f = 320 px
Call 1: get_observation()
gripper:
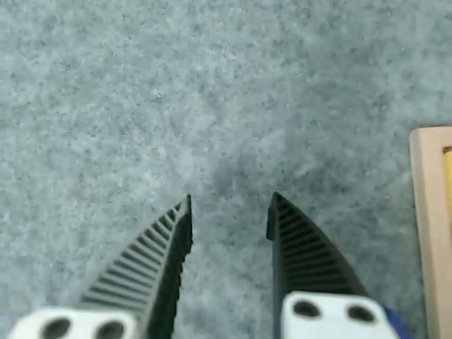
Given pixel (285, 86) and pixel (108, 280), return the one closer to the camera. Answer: Pixel (108, 280)
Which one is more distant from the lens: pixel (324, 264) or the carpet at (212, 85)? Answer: The carpet at (212, 85)
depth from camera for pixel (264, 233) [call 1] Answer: ~159 mm
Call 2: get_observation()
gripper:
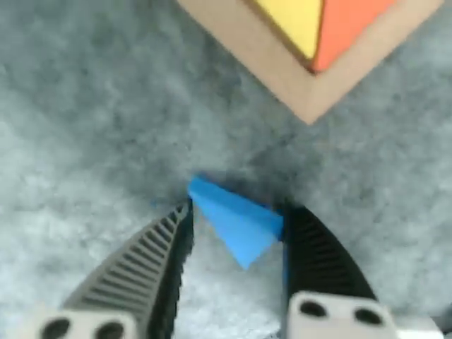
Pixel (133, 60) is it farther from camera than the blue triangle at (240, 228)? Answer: No
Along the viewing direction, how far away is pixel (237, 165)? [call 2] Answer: ~107 mm
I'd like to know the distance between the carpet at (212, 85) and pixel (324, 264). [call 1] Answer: ~111 mm
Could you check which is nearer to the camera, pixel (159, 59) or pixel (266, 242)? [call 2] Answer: Pixel (159, 59)
